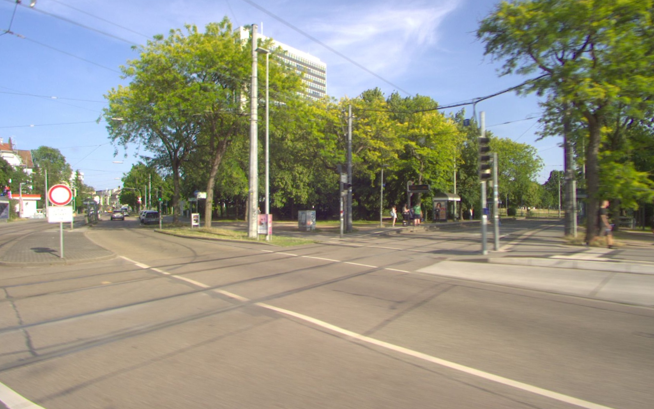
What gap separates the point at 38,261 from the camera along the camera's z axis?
10.3 meters

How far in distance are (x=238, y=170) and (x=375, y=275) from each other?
18609 mm

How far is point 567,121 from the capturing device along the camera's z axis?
1598cm

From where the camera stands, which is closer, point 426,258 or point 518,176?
point 426,258

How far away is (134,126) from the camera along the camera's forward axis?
33766mm

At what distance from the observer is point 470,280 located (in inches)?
332

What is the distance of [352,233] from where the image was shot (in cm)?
2478

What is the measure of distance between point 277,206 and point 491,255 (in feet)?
111

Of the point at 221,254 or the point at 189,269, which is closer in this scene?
the point at 189,269

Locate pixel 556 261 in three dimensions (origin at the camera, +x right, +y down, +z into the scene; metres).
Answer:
(5.76, 1.37, 9.89)

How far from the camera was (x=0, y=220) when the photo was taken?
45.1m

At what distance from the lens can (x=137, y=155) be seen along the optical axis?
37471 millimetres

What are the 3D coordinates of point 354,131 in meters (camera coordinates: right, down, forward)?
(2.02, -5.18, 28.33)

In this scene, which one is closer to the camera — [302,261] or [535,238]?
[302,261]

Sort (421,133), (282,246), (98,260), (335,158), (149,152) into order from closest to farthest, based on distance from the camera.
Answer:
(98,260) → (282,246) → (335,158) → (421,133) → (149,152)

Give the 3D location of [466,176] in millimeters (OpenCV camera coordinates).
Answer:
(16592, -3263, 46491)

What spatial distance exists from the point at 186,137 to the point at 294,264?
25236mm

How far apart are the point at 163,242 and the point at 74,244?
12.8ft

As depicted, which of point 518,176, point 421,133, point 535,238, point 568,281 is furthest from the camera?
point 518,176

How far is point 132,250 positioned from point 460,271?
11.9 meters

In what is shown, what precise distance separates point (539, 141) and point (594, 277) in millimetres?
18712

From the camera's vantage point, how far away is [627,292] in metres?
7.29

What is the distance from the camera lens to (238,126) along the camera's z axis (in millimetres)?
27699
